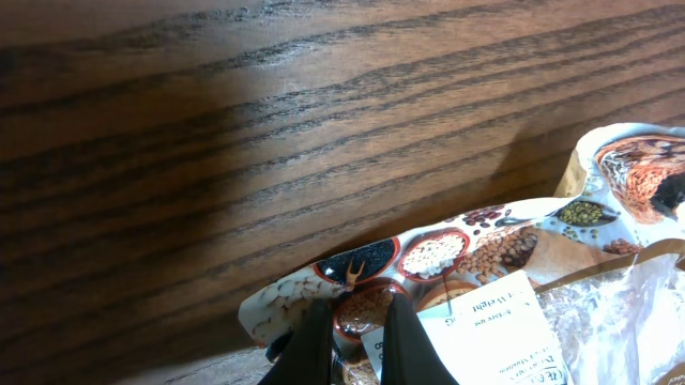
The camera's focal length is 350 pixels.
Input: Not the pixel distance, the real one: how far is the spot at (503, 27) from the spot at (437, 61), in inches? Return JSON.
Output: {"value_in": 1.0}
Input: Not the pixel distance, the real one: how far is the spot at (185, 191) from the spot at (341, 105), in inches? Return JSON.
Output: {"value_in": 1.6}
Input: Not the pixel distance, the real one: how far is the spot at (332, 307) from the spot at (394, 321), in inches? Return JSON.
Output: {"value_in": 0.8}
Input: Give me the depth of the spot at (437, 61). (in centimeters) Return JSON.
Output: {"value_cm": 9.3}
